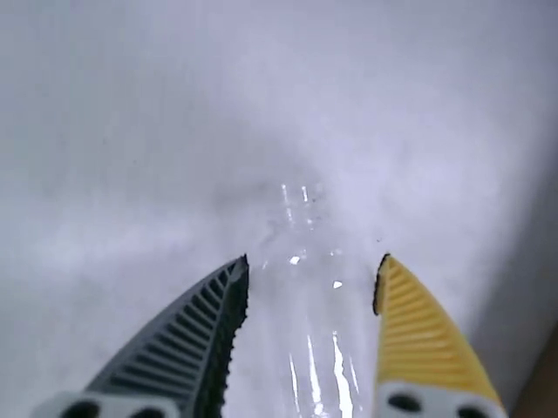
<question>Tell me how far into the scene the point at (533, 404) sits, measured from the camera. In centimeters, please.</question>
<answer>Around 16.4 centimeters</answer>
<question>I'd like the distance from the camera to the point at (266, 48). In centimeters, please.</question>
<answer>Around 13.8 centimeters</answer>
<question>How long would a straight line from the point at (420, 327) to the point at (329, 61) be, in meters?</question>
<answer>Around 0.095 meters</answer>
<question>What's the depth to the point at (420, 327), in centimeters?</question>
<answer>Around 9.7 centimeters</answer>
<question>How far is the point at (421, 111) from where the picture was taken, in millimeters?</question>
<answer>Around 146 millimeters</answer>
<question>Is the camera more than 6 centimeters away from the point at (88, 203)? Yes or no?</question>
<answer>Yes</answer>
